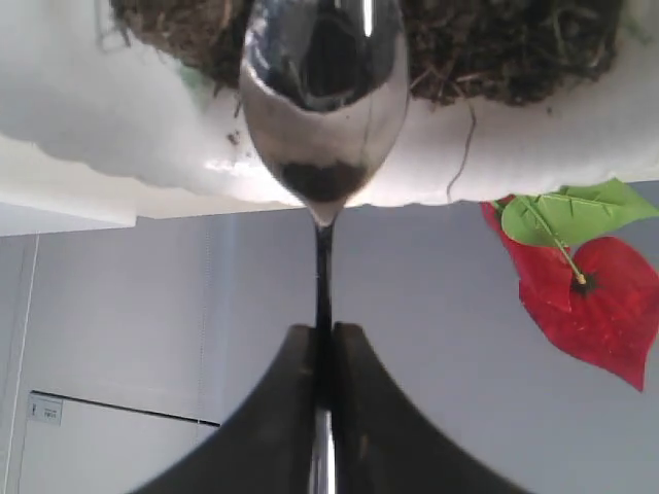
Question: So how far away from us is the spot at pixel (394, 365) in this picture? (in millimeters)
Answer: 808 millimeters.

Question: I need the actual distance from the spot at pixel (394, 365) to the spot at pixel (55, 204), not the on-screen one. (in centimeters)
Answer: 53.6 centimeters.

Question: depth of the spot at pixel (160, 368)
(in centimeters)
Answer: 111.9 centimeters.

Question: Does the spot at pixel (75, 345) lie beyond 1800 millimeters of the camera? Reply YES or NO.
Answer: NO.

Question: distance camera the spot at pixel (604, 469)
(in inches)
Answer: 25.9 inches.

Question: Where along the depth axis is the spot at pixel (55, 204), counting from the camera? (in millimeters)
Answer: 618 millimeters.

